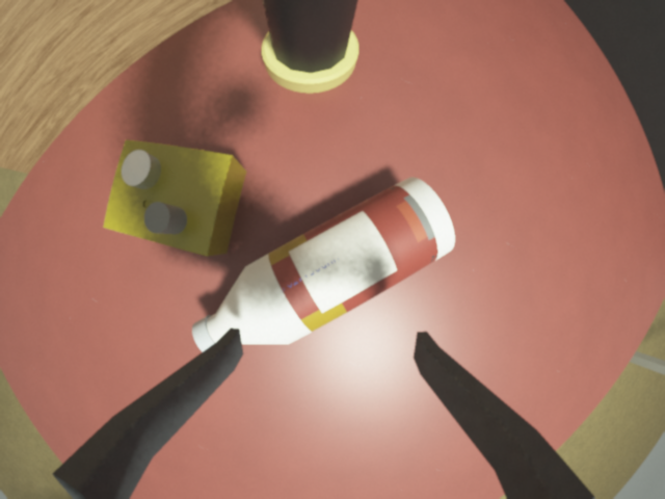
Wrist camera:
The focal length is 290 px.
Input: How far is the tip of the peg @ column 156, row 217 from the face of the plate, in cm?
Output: approximately 2.7 centimeters
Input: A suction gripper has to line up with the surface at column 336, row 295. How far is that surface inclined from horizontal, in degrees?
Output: approximately 23 degrees
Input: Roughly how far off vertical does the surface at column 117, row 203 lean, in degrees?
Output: approximately 90 degrees
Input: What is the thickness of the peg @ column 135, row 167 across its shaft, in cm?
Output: approximately 2.6 centimeters
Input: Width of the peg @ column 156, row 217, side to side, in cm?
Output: approximately 2.0 centimeters
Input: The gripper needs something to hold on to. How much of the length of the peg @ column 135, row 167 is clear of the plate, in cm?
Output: approximately 1.7 centimeters
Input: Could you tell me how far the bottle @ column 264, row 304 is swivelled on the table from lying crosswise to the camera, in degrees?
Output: approximately 29 degrees
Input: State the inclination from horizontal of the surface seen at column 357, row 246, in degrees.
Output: approximately 15 degrees
